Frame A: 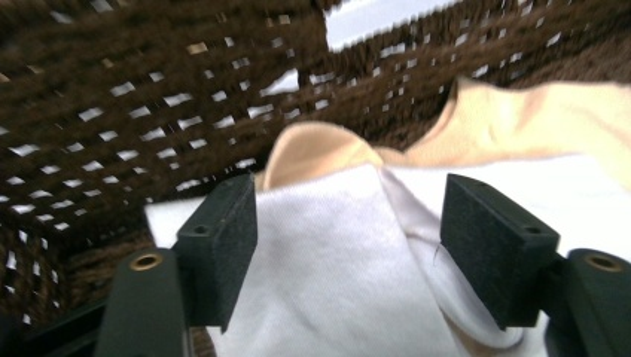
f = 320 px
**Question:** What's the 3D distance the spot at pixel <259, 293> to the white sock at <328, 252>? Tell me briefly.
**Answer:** Just about 2.9 centimeters.

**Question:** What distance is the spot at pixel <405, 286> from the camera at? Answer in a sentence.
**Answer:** It's about 11.3 centimeters away.

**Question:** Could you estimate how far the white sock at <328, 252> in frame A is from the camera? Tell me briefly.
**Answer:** 11.7 centimeters or so.

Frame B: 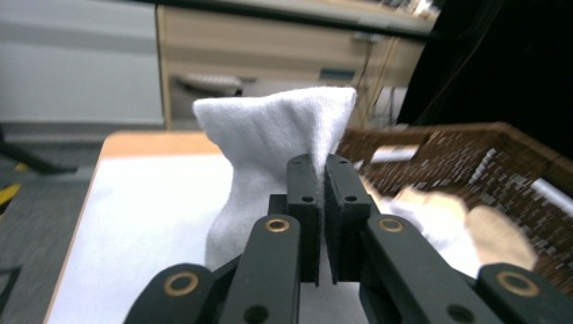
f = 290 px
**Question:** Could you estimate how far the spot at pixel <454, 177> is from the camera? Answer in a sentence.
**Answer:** It's roughly 48.9 centimeters from the lens.

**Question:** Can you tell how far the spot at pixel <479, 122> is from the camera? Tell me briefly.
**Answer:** 154.6 centimeters or so.

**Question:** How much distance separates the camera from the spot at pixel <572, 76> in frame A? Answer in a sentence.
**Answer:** I'd say 19.1 centimeters.

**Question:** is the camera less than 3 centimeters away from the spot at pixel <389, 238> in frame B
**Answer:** no

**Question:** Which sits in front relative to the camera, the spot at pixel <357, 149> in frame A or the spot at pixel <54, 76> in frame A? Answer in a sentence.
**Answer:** The closer one is the spot at pixel <54, 76> in frame A.

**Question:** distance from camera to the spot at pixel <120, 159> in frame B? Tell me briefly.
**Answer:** Close to 42.1 centimeters.

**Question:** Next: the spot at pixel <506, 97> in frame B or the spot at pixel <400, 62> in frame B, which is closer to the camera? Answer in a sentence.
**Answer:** The closer one is the spot at pixel <506, 97> in frame B.

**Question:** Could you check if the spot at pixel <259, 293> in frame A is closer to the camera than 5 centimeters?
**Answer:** no

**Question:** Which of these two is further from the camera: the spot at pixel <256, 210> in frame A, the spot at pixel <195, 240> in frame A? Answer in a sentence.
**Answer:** That would be the spot at pixel <256, 210> in frame A.

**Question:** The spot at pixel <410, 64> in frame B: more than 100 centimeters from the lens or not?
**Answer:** yes

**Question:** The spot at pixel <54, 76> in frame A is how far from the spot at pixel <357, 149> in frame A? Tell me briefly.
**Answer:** 11.9 centimeters

